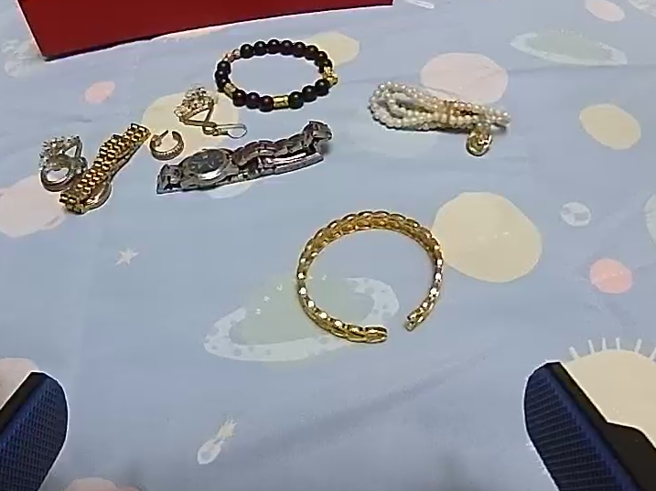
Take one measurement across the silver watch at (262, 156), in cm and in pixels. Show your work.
Physical size ≈ 8.4 cm
Edges: (157, 184), (330, 139)
Size in pixels = √((330 - 157)² + (184 - 139)²) = 179 px
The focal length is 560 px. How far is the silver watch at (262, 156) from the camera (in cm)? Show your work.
Distance = focal length · physical size / size in pixels = 560 · 8.4 / 179 = 26.3 cm
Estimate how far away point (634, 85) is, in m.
0.275
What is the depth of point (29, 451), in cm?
9.1
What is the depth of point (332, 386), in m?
0.195
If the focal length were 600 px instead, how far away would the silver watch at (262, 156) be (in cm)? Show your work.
Distance = focal length · physical size / size in pixels = 600 · 8.4 / 179 = 28.2 cm
